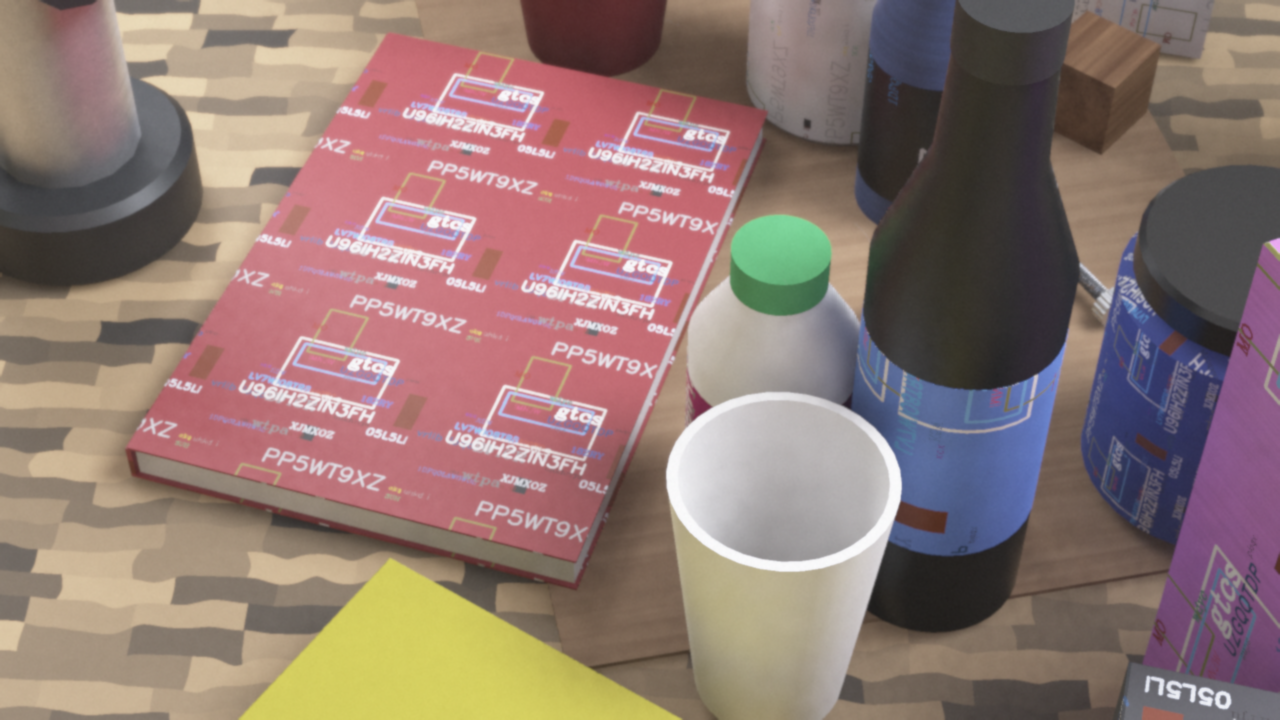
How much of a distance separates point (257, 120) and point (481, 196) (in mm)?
114

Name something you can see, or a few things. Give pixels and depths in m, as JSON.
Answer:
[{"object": "cup", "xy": [778, 509], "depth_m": 0.684}, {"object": "book", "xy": [460, 309], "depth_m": 0.792}]

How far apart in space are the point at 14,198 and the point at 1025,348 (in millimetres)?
384

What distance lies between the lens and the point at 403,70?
884mm

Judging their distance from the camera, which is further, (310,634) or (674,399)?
(674,399)

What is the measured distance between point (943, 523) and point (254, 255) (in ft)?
0.929

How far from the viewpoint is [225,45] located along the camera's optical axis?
0.921 metres

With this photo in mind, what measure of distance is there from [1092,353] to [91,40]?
1.215 ft

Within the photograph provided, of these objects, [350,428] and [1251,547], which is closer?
[1251,547]

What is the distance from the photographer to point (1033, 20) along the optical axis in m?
0.561

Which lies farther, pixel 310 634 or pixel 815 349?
pixel 310 634

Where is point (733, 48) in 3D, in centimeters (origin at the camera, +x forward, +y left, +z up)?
(91.8, -3.9, 12.8)

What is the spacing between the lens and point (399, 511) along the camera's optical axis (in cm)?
72.9

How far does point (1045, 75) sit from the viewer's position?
0.570m

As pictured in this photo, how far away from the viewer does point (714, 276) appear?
0.826 m

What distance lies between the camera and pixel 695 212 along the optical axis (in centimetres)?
82.8

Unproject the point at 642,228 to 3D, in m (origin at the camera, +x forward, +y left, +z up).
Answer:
(0.822, -0.001, 0.049)

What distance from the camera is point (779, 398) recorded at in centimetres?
65.5
